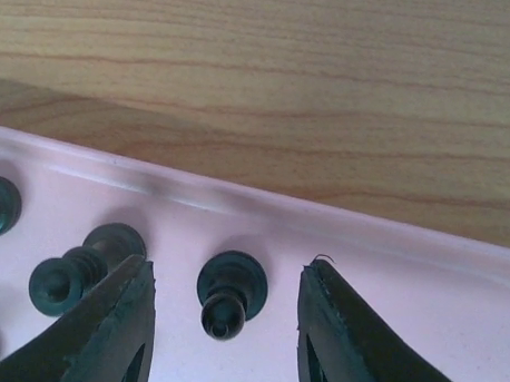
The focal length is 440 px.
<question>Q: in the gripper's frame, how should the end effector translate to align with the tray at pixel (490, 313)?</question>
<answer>6.9 centimetres right and 2.3 centimetres down, roughly.</answer>
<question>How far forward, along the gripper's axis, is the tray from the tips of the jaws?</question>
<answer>Looks like 1.2 centimetres.</answer>
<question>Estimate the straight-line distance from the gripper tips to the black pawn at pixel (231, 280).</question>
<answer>approx 1.7 centimetres</answer>
